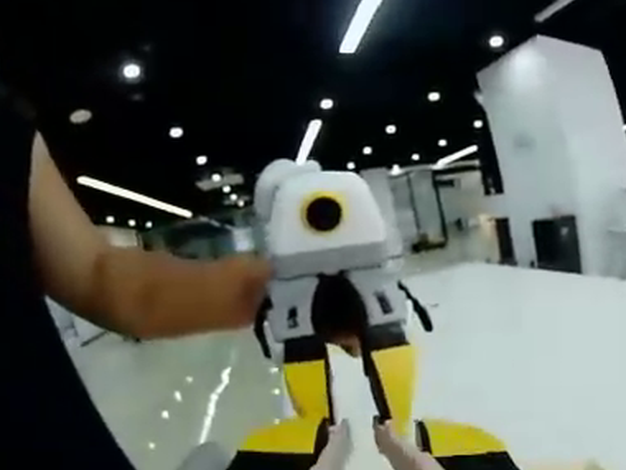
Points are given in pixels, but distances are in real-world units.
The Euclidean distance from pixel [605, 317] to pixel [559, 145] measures 7.7 feet.
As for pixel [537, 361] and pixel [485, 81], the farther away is pixel [485, 81].
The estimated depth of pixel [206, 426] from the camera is 7.4 feet.
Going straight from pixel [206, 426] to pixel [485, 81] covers 13.6 feet.
